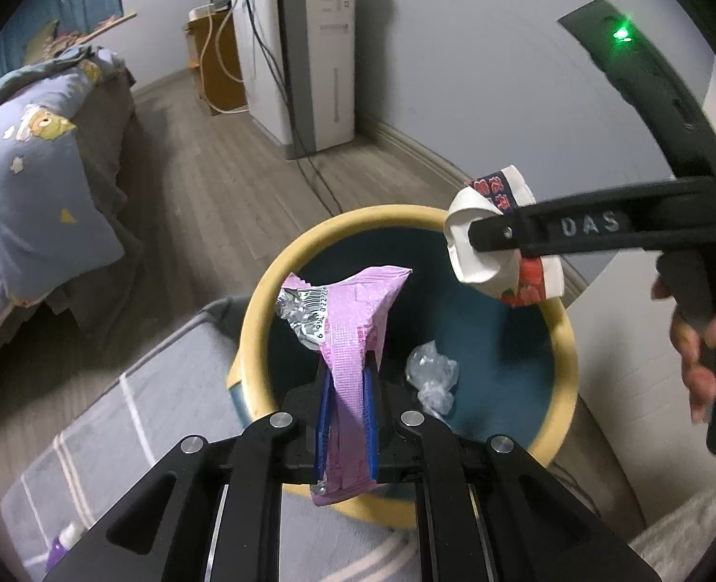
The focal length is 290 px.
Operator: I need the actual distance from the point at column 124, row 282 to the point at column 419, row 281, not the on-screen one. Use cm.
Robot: 59.5
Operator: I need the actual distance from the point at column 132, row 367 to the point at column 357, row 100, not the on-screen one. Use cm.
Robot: 93.0
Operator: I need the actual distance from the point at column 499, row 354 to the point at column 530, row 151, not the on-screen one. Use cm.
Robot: 41.3
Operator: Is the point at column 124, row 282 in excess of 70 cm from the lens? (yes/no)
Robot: no
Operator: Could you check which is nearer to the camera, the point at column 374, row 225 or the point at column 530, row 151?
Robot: point at column 374, row 225
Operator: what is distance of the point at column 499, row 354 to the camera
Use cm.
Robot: 28.6
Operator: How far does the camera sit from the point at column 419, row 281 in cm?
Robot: 32.7
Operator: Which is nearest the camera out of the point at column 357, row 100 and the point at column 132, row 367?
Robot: point at column 132, row 367
